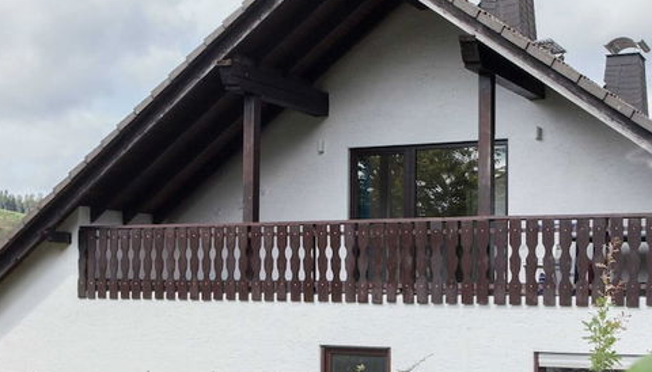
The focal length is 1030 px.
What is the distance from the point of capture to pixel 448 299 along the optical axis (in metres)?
9.28

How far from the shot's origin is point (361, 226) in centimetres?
984

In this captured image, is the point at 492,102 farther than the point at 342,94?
No

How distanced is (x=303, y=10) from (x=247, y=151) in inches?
60.1

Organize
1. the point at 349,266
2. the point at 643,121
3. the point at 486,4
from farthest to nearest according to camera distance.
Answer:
the point at 486,4 → the point at 349,266 → the point at 643,121

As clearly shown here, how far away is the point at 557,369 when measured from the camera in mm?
8996

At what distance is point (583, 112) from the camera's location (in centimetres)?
1001

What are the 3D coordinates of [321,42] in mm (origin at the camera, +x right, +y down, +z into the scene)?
(-48, -1512, 10933)

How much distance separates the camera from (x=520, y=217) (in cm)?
904

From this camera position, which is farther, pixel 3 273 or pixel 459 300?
pixel 3 273

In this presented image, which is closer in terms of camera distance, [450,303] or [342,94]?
[450,303]

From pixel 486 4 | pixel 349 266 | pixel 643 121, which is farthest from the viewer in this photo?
pixel 486 4

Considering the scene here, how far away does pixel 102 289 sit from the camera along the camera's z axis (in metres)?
11.3

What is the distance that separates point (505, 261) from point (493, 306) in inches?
16.5

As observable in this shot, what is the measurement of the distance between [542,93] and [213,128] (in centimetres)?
368

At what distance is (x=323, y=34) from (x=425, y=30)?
110cm

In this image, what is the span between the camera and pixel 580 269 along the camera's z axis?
878 centimetres

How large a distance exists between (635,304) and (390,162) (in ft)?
11.5

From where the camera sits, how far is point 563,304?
8.82 metres

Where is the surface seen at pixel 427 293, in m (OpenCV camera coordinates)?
(0.93, 0.99, 9.39)

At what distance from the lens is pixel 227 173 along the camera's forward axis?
12.1 m

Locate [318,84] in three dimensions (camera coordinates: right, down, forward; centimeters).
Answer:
(-8, -112, 1150)

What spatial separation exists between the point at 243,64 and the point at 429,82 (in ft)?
6.75
